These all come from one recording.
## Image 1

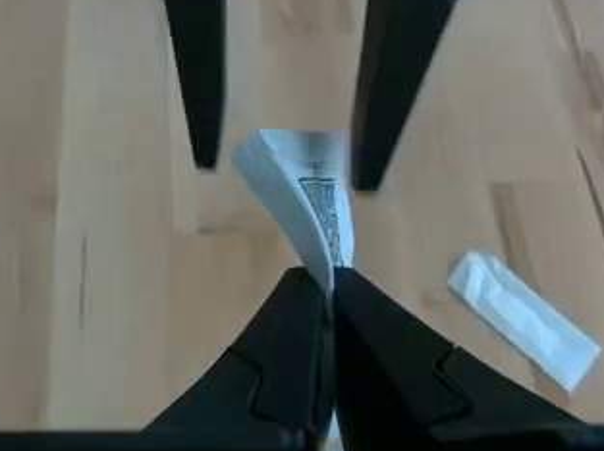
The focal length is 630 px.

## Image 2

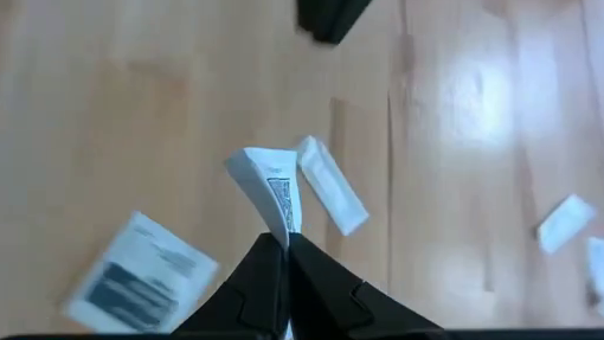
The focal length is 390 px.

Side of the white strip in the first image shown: right.
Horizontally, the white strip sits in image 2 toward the right.
